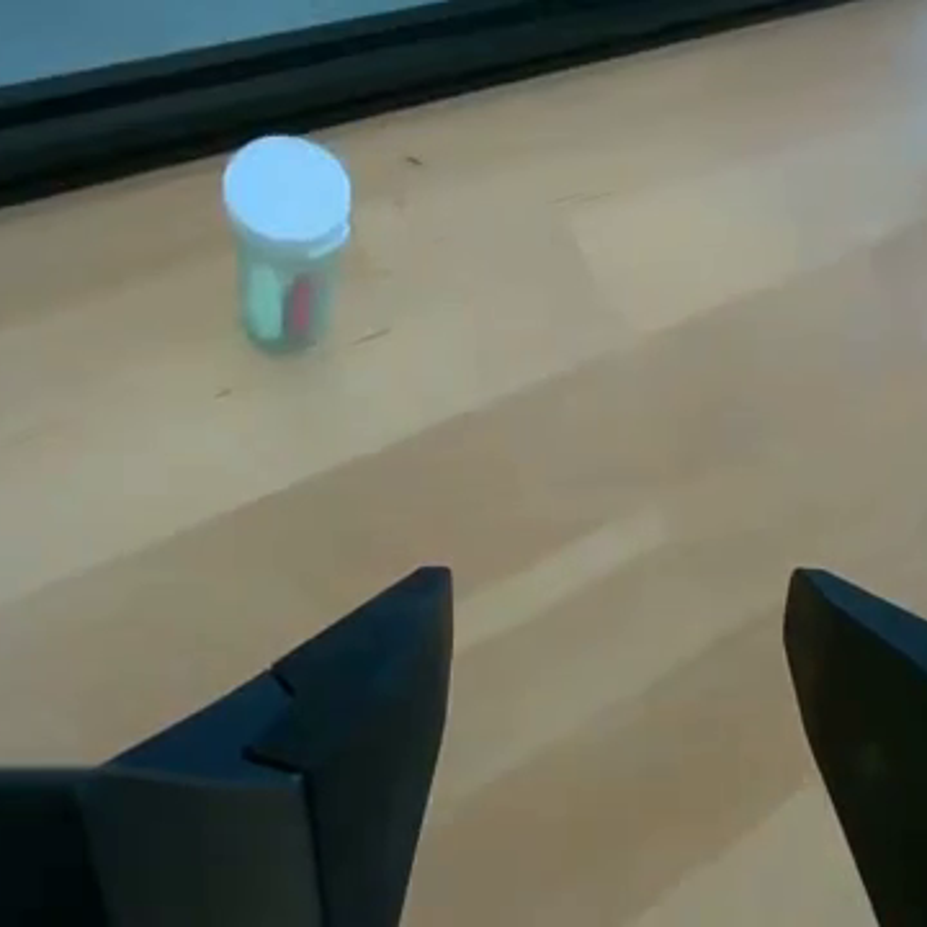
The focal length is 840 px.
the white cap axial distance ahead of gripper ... 9 cm
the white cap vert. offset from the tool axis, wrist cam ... up: 5 cm
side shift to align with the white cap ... left: 7 cm
